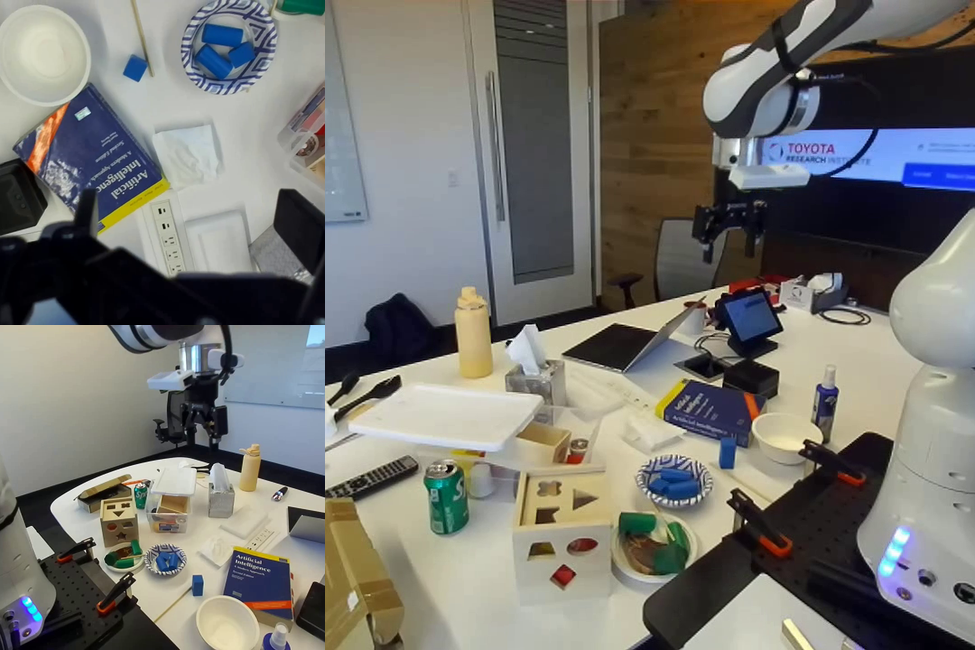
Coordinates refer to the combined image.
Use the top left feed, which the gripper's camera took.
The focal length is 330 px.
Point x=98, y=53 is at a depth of 57.3 centimeters.
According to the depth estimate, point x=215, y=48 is 58.2 centimeters from the camera.
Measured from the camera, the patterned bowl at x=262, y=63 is 56.7 centimeters away.
